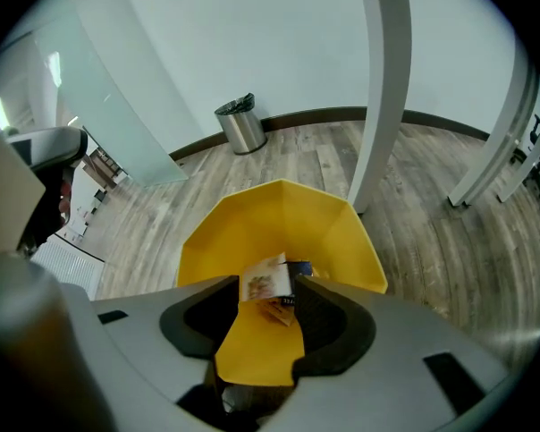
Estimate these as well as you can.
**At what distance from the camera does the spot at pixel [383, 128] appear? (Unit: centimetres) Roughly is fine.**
17 cm

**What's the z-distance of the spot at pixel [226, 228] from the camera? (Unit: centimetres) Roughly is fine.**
21 cm

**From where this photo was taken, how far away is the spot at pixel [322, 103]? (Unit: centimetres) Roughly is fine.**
68 cm

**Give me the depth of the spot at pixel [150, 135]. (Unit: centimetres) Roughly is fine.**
56 cm

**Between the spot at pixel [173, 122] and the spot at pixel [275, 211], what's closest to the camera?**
The spot at pixel [275, 211]

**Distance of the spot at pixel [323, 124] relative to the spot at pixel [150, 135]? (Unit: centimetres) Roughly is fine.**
111 cm

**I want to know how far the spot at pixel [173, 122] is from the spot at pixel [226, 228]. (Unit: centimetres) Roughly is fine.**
125 cm

